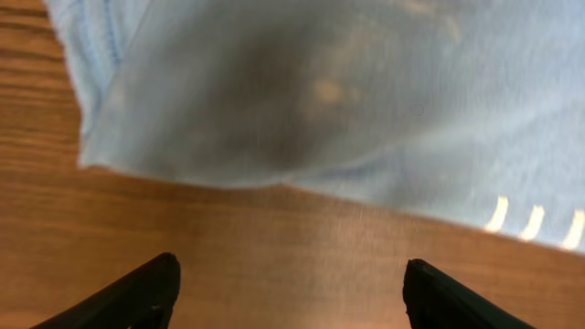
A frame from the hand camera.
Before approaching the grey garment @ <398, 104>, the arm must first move 3.9 centimeters to the right and 4.5 centimeters up.
